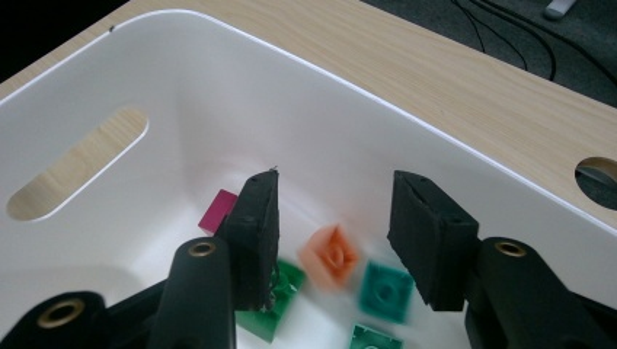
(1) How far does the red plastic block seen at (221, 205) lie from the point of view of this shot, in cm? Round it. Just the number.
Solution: 23
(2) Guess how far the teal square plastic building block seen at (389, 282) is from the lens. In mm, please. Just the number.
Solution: 208
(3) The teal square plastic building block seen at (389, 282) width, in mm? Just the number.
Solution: 30
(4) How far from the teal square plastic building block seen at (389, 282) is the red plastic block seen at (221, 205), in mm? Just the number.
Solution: 126
